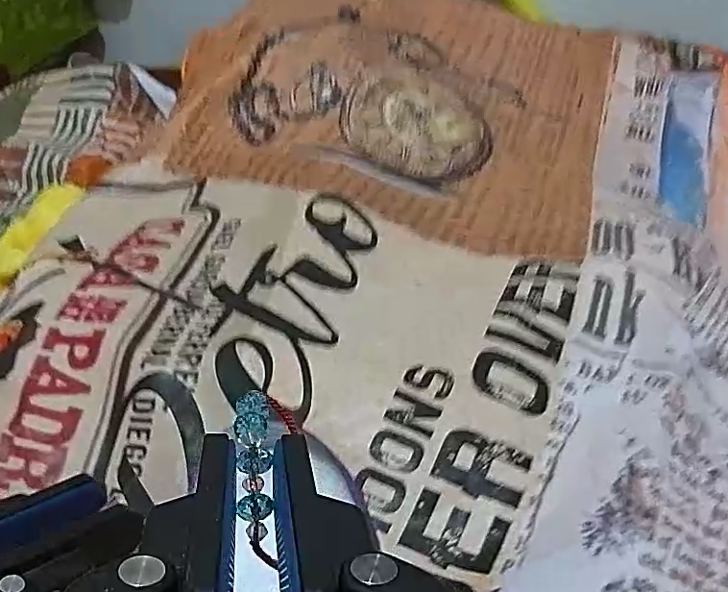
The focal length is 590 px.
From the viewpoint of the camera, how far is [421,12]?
58.7 centimetres

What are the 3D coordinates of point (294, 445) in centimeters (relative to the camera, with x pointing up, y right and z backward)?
(-2.9, -1.3, -11.4)

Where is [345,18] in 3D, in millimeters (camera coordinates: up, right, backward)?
(273, -9, -544)

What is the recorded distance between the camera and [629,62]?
1.887ft

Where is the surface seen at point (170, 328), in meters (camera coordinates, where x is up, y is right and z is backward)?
(-0.017, -0.103, -0.304)

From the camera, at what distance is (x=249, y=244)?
374 millimetres

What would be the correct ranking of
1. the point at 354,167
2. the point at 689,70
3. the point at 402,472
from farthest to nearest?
1. the point at 689,70
2. the point at 354,167
3. the point at 402,472

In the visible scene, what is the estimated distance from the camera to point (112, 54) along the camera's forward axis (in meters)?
1.60

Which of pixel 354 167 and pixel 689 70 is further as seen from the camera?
pixel 689 70

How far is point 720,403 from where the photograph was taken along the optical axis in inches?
11.18

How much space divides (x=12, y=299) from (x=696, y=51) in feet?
2.26

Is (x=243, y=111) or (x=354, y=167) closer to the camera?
(x=354, y=167)

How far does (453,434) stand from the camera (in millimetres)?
257

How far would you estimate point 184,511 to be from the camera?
92 mm

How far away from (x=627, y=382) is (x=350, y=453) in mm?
147

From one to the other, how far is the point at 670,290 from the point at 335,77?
0.33 meters

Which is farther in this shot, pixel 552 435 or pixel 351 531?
pixel 552 435

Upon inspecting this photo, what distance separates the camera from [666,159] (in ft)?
1.64

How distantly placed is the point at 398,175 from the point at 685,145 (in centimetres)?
30.1

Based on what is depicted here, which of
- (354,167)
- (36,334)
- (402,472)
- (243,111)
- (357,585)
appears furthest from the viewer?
(243,111)

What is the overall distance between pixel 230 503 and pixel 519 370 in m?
0.21

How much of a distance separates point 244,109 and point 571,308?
1.041ft

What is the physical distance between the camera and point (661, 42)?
1.883 ft
